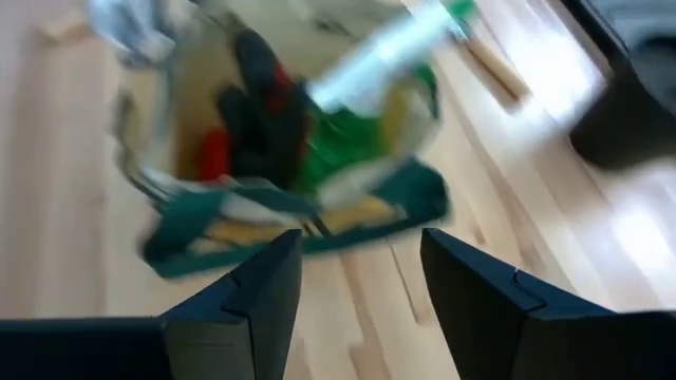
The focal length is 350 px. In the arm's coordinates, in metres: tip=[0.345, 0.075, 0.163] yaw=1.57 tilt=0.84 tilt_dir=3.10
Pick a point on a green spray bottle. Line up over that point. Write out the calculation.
Green spray bottle: at (363, 100)
Going straight down, the gripper lands at: (339, 317)
Offset right in the picture ~ 0.006 m
Offset up in the picture ~ 0.094 m
Picture right, in the arm's axes = (cos(yaw), sin(yaw)) = (cos(1.57), sin(1.57)) = (0.001, 1.000)
Picture up, in the arm's axes = (-sin(yaw), cos(yaw)) = (-1.000, 0.001)
Move = offset right * picture right + offset up * picture up = 0.006 * (0.001, 1.000) + 0.094 * (-1.000, 0.001) = (-0.094, 0.006) m
Goal = tip + move = (0.345, 0.075) + (-0.094, 0.006) = (0.251, 0.081) m
Length of the move = sqrt((-0.094)**2 + 0.006**2) = 0.094 m
Lined up already (within 0.02 m)? 0.094 >= 0.02, so no
